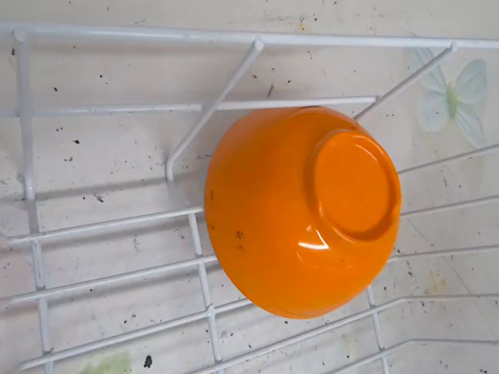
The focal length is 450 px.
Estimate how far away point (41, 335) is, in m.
0.204
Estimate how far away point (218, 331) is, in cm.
24.4
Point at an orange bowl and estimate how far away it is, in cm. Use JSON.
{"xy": [301, 189], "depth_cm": 21.7}
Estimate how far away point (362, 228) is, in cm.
22.3
